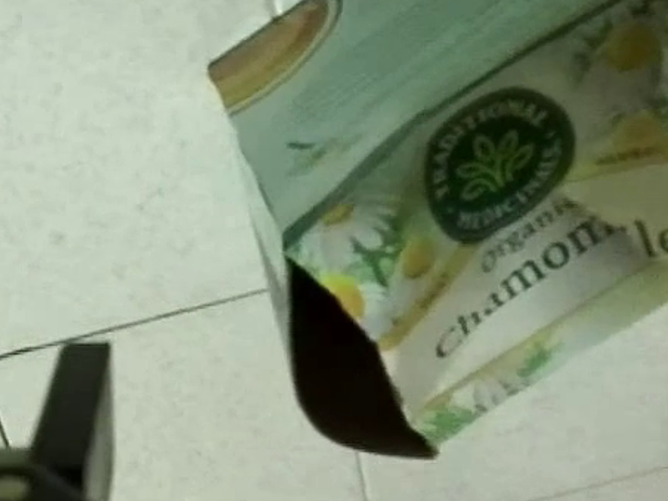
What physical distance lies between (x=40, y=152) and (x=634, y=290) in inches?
6.26

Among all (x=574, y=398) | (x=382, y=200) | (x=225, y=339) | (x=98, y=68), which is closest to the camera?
(x=382, y=200)

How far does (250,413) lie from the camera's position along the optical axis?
346mm

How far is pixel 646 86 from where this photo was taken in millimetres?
196

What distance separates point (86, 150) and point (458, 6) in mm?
119

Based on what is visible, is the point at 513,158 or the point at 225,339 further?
the point at 225,339

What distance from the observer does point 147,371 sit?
33.0cm

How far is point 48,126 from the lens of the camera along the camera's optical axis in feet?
0.946

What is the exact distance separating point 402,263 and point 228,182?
0.394ft

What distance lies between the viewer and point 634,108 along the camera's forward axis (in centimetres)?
19.9

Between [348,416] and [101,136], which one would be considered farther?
[101,136]

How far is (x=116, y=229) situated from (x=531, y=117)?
14.6 centimetres

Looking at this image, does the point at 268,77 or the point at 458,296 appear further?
the point at 268,77

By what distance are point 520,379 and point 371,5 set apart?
0.092 meters

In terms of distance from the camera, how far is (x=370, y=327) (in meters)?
0.199

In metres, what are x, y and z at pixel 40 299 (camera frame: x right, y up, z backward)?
(-0.086, -0.014, -0.311)

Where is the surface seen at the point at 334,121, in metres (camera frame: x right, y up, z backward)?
(0.000, 0.025, -0.217)

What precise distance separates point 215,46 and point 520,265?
117mm

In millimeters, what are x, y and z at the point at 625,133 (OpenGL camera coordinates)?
(51, 21, -202)

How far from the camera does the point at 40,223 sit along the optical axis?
300 millimetres

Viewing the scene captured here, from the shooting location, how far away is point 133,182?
0.989 feet

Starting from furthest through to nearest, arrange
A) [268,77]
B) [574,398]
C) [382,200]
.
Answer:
[574,398], [268,77], [382,200]

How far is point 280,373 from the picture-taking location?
34.2 centimetres
